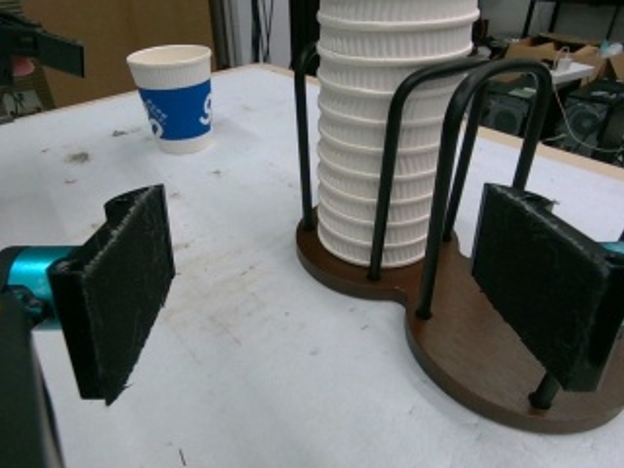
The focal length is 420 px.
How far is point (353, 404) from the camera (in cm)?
19.6
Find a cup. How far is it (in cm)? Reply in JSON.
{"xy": [168, 67], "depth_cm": 37.5}
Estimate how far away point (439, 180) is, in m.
0.177
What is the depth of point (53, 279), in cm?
7.2
